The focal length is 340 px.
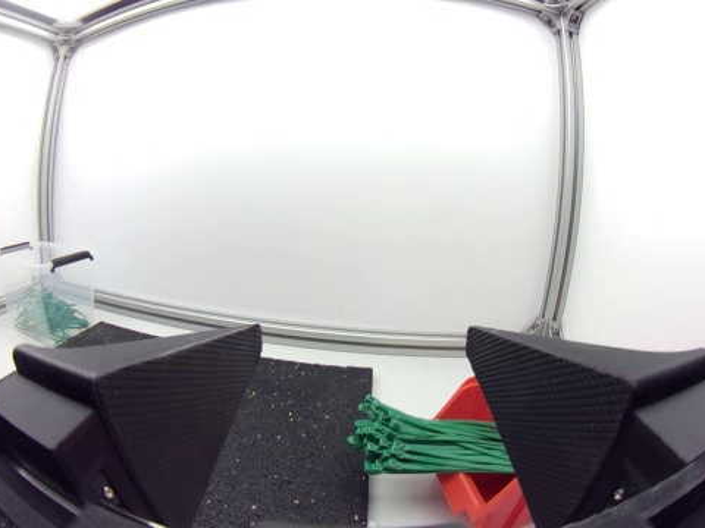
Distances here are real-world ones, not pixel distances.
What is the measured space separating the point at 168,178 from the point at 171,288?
25.1 cm

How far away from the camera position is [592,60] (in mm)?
430

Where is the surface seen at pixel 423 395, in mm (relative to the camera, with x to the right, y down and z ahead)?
(112, 213, 500)

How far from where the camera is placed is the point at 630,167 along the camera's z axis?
37.9 cm

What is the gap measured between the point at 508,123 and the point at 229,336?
2.163 feet

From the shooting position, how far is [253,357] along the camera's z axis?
0.353 feet

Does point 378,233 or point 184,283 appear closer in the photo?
point 378,233

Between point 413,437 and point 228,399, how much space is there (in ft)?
0.805

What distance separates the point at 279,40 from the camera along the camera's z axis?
1.842ft

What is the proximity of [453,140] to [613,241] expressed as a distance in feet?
1.160

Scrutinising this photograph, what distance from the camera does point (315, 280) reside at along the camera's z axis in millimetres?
666

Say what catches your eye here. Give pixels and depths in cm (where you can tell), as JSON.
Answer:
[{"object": "ties", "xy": [425, 437]}, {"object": "box", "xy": [472, 484], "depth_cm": 24.0}]

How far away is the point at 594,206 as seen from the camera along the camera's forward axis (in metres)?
0.494

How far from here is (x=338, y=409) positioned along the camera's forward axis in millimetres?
435

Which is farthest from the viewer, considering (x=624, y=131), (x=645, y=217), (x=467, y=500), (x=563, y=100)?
(x=563, y=100)

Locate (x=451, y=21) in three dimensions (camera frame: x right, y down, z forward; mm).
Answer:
(198, -495, 527)

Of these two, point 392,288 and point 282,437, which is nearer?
point 282,437

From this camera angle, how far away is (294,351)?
630mm
